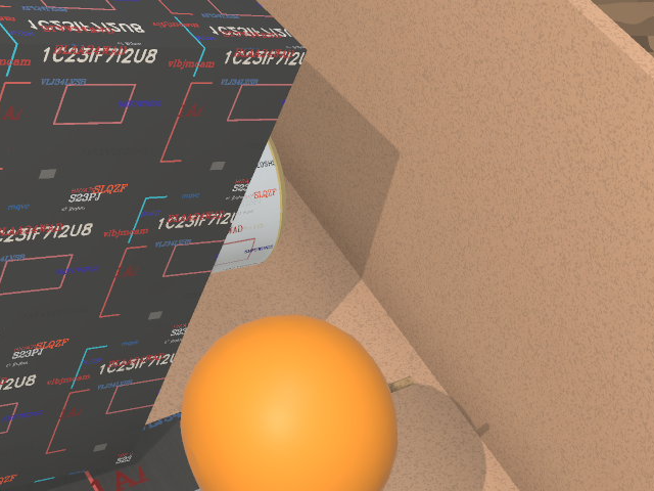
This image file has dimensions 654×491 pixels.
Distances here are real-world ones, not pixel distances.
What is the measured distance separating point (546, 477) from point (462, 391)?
0.06 m

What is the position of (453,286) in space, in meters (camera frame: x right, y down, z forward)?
(0.050, 0.016, 0.575)

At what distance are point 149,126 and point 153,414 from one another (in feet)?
0.78

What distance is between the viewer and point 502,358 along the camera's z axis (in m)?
0.56

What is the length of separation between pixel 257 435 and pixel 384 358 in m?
0.27

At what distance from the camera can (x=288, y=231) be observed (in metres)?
0.68

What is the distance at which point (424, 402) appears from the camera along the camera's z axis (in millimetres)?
607

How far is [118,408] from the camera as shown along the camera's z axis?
17.97 inches

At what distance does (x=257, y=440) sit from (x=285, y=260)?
30.9 cm

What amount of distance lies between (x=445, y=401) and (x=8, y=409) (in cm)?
23.3

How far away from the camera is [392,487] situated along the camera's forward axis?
0.58 meters

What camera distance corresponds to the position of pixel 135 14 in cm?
37.7

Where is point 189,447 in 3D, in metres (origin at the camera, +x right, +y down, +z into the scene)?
(-0.036, 0.052, 0.377)

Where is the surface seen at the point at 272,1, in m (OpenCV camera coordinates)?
(-0.024, -0.109, 0.653)

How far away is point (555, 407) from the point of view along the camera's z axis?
528 millimetres

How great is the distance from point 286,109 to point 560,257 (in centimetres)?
22.0

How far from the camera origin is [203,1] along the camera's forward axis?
40.0 centimetres

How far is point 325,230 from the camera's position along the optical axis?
68.0 centimetres
